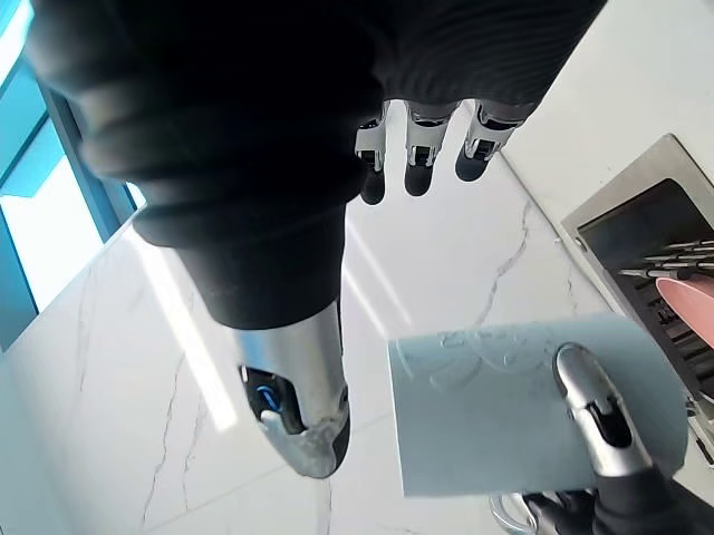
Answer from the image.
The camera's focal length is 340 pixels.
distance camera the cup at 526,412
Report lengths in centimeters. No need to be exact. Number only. 11
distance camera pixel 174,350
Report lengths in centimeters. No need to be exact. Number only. 68
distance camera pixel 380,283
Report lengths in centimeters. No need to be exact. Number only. 58
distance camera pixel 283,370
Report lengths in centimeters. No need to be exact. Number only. 7
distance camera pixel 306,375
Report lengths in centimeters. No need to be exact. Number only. 7
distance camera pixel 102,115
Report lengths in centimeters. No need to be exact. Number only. 5
